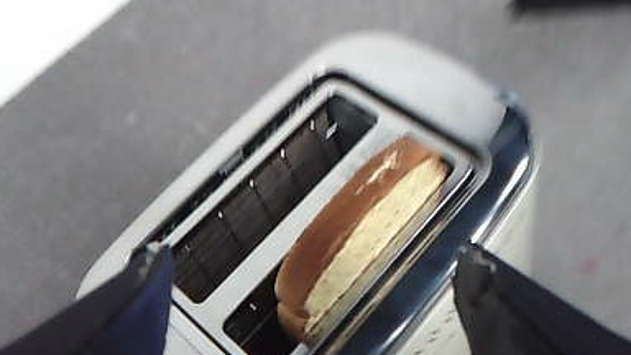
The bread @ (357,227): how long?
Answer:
111 mm.
